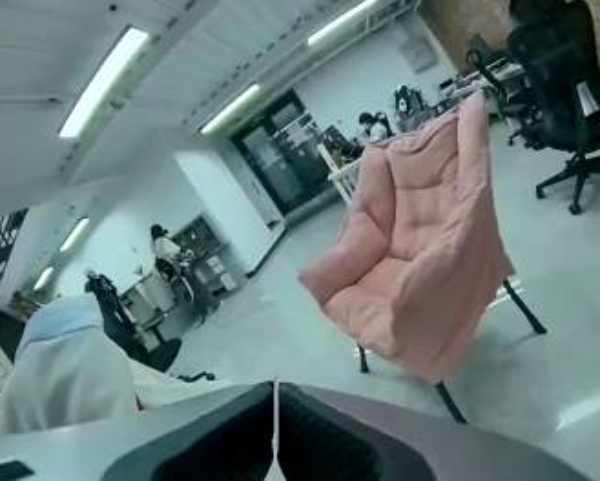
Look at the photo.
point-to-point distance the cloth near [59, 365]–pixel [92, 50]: 2.95 metres
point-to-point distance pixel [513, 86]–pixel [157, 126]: 4.96 metres
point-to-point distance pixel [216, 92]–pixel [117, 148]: 1.86 metres
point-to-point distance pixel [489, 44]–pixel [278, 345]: 4.96 metres
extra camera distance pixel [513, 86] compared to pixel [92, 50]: 0.79 metres
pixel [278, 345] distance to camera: 2.10 metres
